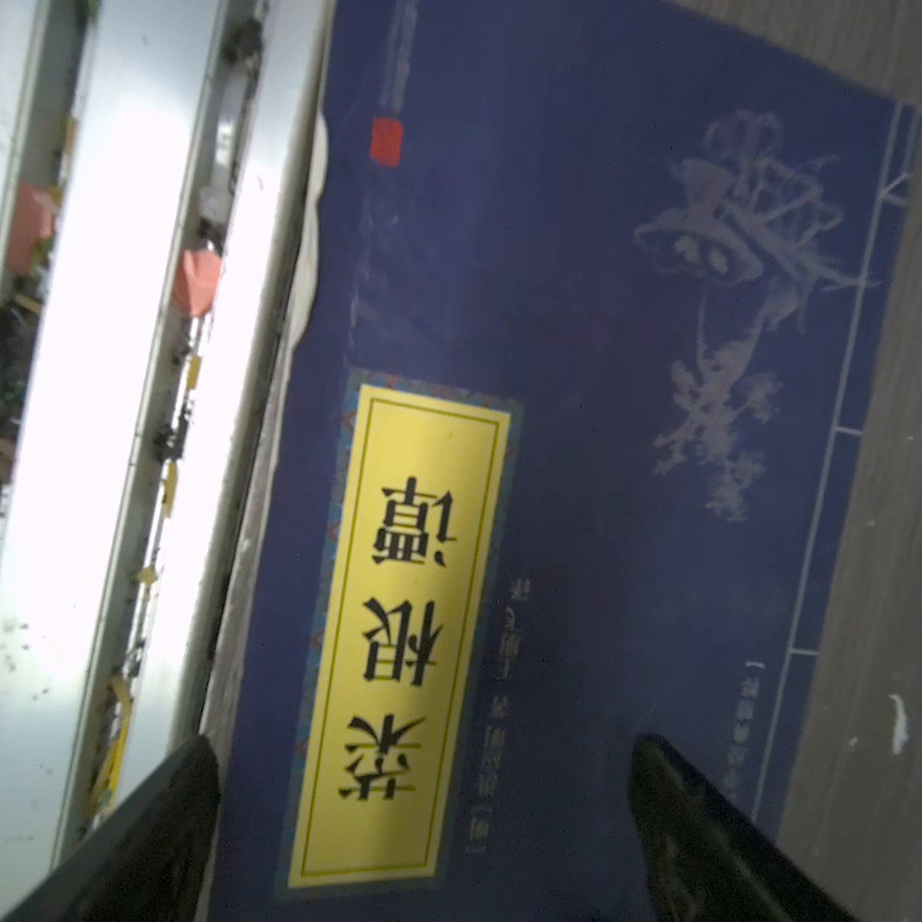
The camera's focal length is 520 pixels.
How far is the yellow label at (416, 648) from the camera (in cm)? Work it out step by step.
Real span ≈ 3.1 cm
Edges: (324, 635), (470, 657)
Apparent span = sqrt((470 - 324)^2 + (657 - 635)^2) = 148 px
Distance from the camera = focal length * real span / apparent span = 520 * 3.1 / 148 = 10.9 cm
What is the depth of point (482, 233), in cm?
10.3
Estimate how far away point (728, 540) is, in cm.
11.7
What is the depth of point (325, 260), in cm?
10.0
